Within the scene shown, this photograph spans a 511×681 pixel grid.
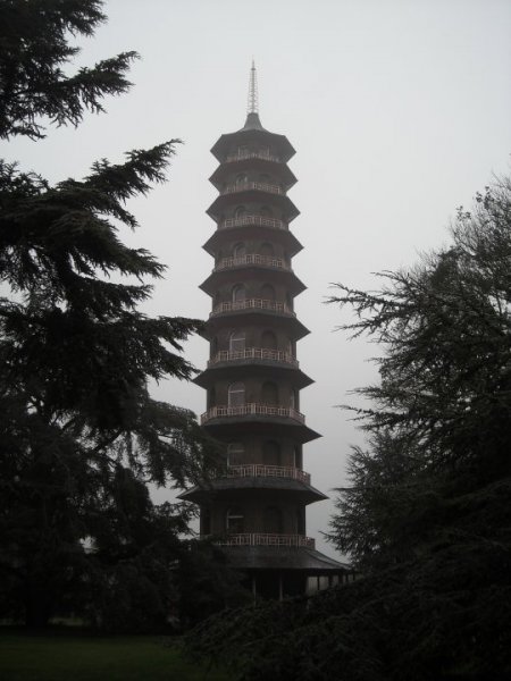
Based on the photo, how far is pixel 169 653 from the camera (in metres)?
14.5

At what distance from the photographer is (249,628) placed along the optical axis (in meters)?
6.20

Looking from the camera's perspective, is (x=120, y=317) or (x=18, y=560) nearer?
(x=120, y=317)

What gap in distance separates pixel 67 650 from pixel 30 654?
1275 mm

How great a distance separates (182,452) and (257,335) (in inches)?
326

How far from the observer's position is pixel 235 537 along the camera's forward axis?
84.7ft

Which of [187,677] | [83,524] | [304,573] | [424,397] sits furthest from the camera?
[304,573]

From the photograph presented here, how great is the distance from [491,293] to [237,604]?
53.5ft

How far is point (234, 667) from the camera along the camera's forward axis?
18.4 feet

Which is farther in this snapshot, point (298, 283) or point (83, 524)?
point (298, 283)

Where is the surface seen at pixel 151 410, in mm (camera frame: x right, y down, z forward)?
(-4010, 2695, 23641)

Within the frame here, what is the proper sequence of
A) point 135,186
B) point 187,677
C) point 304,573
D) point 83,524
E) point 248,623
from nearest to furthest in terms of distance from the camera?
point 248,623
point 135,186
point 187,677
point 83,524
point 304,573

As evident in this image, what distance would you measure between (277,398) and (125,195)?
798 inches

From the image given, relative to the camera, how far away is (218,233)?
105 ft

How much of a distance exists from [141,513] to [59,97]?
1618 cm

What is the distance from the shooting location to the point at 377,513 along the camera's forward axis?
8.11 meters

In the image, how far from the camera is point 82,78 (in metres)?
10.9

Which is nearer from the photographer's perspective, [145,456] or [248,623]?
[248,623]

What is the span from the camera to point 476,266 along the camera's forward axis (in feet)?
52.1

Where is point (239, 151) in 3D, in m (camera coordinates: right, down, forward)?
(-0.92, -10.52, 34.09)

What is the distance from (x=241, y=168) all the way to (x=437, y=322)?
89.7 ft

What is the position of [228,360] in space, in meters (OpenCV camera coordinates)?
(-1.26, 0.94, 28.83)

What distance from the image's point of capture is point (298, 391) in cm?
3078
